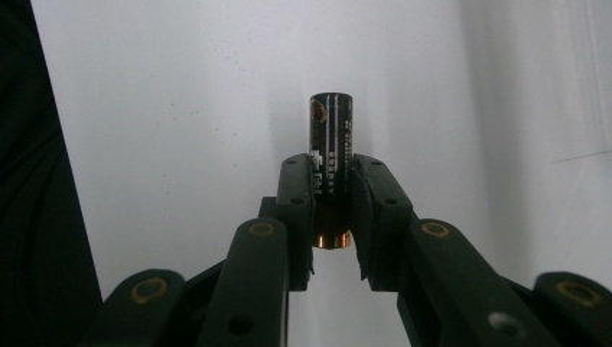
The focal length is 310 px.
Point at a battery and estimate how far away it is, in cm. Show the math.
Pixel: (329, 104)
Opposite edges: (331, 93), (331, 247)
Apparent size = 247 - 93 = 154 px
Real size ~ 4.9 cm
Depth = focal length * real size / apparent size = 310 * 4.9 / 154 = 9.9 cm
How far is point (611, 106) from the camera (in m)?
0.135
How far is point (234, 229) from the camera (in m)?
0.143
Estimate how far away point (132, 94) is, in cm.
13.9
